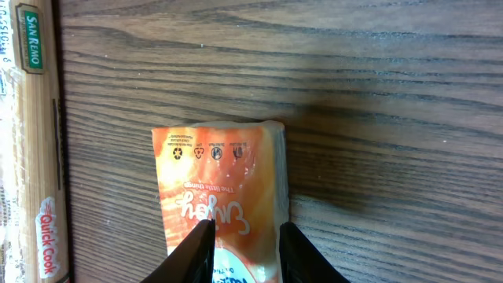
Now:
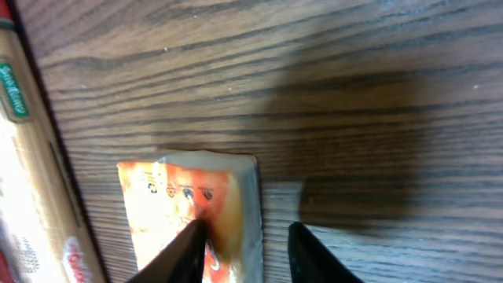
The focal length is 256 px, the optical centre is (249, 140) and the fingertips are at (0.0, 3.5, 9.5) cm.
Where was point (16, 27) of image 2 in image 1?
out of view
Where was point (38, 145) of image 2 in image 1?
[43, 99]
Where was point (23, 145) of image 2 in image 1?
[28, 96]
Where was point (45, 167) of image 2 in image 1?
[44, 122]
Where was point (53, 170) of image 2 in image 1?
[50, 127]
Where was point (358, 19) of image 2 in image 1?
[372, 68]
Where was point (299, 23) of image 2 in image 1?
[326, 58]
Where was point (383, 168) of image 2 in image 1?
[364, 188]
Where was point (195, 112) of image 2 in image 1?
[214, 107]
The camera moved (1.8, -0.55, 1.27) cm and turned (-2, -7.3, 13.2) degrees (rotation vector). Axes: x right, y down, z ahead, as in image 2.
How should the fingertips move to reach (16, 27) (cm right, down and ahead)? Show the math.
Same point in image 1: out of view, so can't triangulate
Estimated depth ≈ 13.7 cm
Right of the camera = (x - centre x) · depth / focal length = (16 - 249) · 13.7 / 256 = -12.5 cm
Down from the camera = (y - centre y) · depth / focal length = (27 - 140) · 13.7 / 256 = -6.0 cm
From the fingertips = (right, down, depth) - fingertips = (-12.5, -6.0, 13.7) - (0.0, 3.5, 9.5) = (-12.5, -9.5, 4.2) cm
Is that point where the fingertips would close? no
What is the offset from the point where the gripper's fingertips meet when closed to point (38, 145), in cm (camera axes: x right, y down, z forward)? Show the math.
Same point in image 1: (43, 99)
Lens distortion: small
With the camera's turn undone = (43, 99) rotated by (2, 7.3, -13.2) degrees = (87, 134)
Parallax in x = 87 - 38 = 49 px
Pixels from centre = 87 - 249 = -162 px
Depth = (focal length · move right - pixels from centre · move ahead) / parallax = (256 · 1.8 - (-162) · 1.27) / 49 = (460.8 - (-205.74)) / 49 = 666.54 / 49 = 13.6 cm
Right of the camera = (x - centre x) · depth / focal length = (38 - 249) · 13.6 / 256 = -11.2 cm
Down from the camera = (y - centre y) · depth / focal length = (145 - 140) · 13.6 / 256 = 0.3 cm
From the fingertips = (right, down, depth) - fingertips = (-11.2, 0.3, 13.6) - (0.0, 3.5, 9.5) = (-11.2, -3.2, 4.1) cm
Is that point where the fingertips would close? no
